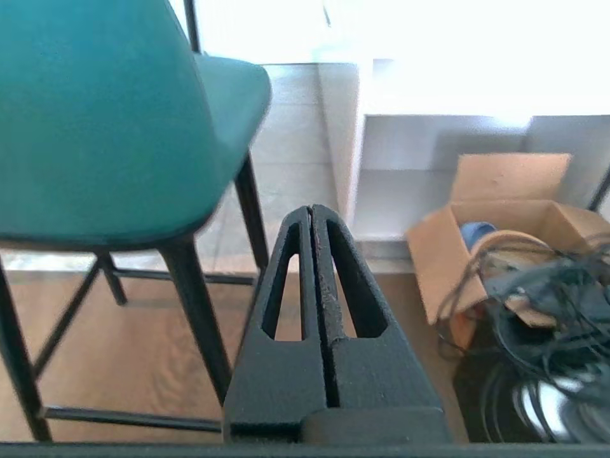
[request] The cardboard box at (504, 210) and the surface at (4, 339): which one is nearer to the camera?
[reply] The surface at (4, 339), I think.
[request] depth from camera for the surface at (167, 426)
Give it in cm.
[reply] Estimated at 68.1 cm.
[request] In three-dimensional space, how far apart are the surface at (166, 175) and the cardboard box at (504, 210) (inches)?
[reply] Close to 34.7 in.
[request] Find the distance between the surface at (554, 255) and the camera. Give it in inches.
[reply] I'd estimate 34.8 in.
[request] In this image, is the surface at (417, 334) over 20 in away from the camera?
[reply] yes
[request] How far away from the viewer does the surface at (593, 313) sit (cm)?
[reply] Looks like 60.6 cm.
